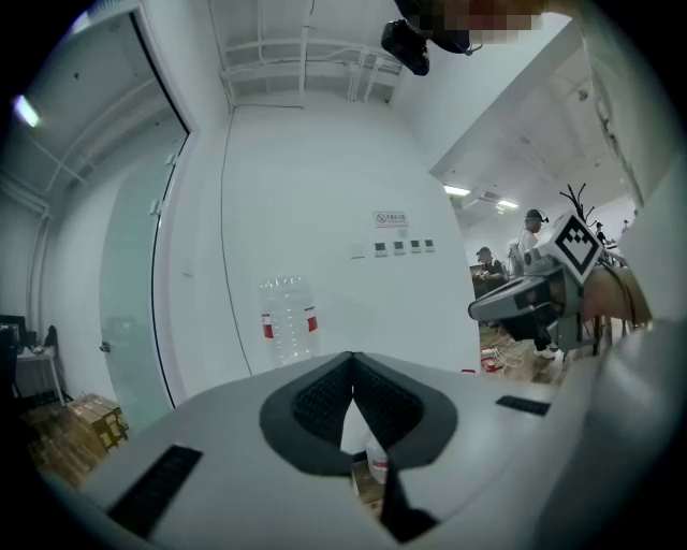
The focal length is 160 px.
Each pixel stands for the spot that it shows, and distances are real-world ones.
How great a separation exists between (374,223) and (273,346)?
3.025 feet

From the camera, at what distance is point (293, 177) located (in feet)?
3.254

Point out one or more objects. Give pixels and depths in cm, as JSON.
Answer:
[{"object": "bottle", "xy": [288, 319], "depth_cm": 62.1}]

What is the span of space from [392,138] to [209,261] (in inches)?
72.19

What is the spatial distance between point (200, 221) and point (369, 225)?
1120 millimetres

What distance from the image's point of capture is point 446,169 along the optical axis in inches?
48.29

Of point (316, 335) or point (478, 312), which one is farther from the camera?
point (316, 335)

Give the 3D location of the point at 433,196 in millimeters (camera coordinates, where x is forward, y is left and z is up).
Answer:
(1227, -756, 681)

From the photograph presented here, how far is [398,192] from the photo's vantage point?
1147mm

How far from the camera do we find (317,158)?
41.58 inches

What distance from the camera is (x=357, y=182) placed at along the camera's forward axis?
108.7cm

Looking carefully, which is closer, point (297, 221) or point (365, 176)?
point (297, 221)

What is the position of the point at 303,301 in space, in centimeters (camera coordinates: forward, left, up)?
(67.1, 18.0, -11.4)

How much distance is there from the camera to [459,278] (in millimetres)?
1141

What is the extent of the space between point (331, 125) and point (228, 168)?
0.955 metres

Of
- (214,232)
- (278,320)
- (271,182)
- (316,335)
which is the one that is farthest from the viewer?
(271,182)

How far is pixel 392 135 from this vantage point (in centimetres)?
127.8

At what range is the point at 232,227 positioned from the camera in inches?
33.68
